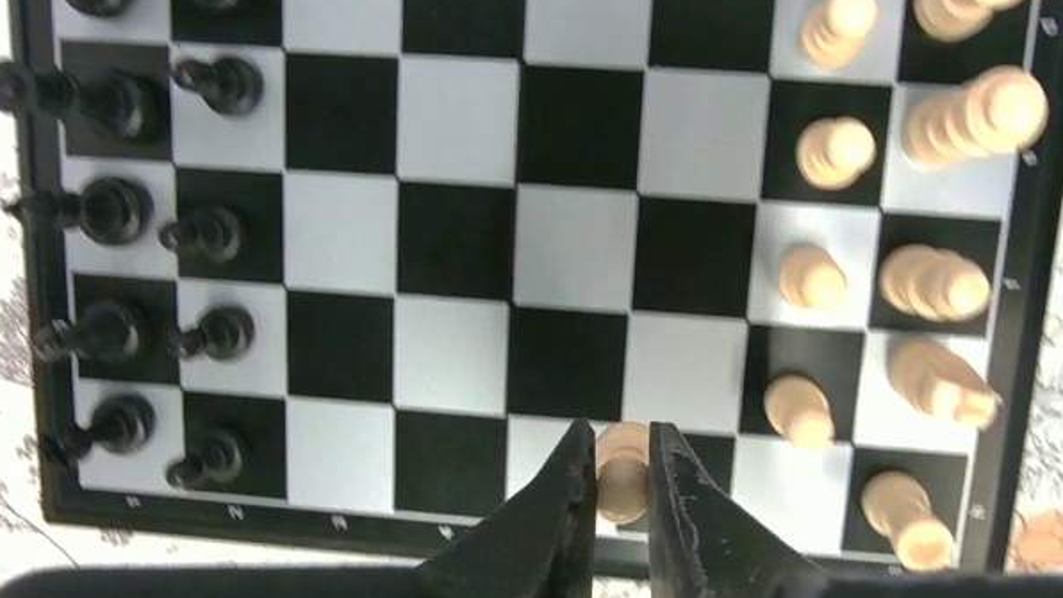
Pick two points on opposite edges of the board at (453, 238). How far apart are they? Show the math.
True size ≈ 28.1 cm
Endpoints: (25, 238), (1053, 238)
Size in pixels = 1053 - 25 = 1028 px
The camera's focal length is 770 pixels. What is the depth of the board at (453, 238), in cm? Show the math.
Distance = focal length × true size / size in pixels = 770 × 28.1 / 1028 = 21.0 cm
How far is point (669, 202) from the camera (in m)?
0.203
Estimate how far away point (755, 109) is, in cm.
19.8
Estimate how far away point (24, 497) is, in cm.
24.8
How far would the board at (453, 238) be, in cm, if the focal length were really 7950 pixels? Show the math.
Distance = focal length × true size / size in pixels = 7950 × 28.1 / 1028 = 217.3 cm
